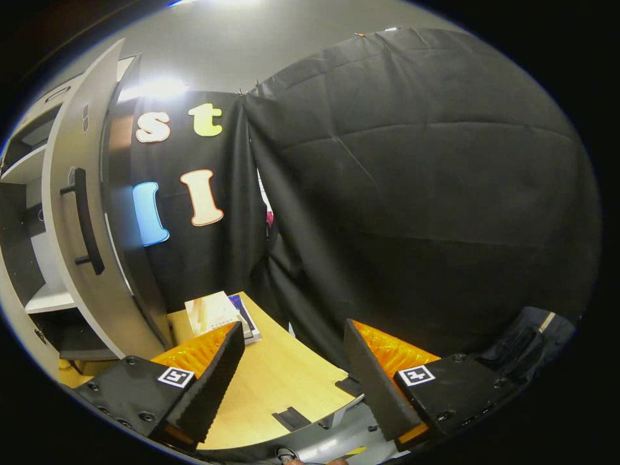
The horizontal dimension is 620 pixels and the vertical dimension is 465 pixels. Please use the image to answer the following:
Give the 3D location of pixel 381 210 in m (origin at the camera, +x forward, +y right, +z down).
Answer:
(0.601, 0.220, -0.078)

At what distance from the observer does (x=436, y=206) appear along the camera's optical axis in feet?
1.565

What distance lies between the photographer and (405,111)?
0.456 meters

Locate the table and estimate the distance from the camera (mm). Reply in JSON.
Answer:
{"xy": [266, 381], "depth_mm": 442}

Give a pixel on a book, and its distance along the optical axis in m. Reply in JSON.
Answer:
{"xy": [221, 313], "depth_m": 0.603}

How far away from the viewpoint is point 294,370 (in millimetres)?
494

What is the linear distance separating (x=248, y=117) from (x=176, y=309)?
1.269 metres

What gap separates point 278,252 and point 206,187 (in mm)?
555

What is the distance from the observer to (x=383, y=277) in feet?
2.112

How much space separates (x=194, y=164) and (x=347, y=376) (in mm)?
1201

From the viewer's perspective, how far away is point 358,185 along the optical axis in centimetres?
63.7

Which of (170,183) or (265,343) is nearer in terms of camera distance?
(265,343)

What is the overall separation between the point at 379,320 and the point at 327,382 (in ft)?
1.120

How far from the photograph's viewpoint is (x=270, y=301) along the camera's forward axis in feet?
3.821

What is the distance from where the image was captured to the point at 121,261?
29.0 centimetres

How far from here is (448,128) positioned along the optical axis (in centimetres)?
39.0

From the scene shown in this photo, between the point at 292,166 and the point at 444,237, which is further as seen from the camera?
the point at 292,166

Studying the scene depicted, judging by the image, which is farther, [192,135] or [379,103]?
[192,135]

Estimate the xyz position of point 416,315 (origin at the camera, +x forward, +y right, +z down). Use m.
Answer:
(0.565, 0.362, 0.307)
